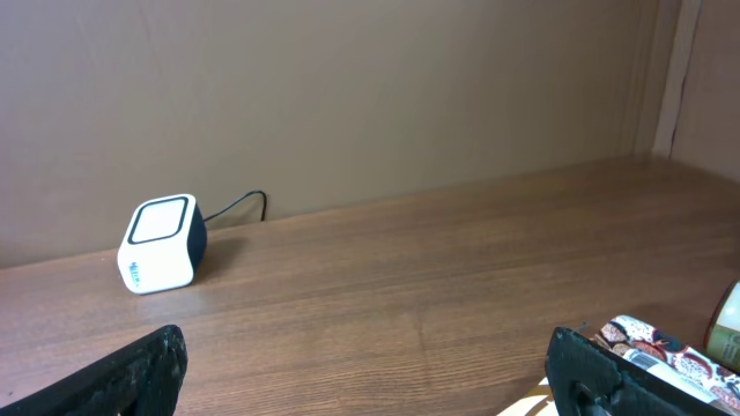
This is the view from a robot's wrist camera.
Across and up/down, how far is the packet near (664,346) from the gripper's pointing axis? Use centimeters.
It's 21.8 cm right and 13.5 cm down.
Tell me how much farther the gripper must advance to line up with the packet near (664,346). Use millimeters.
135 mm.
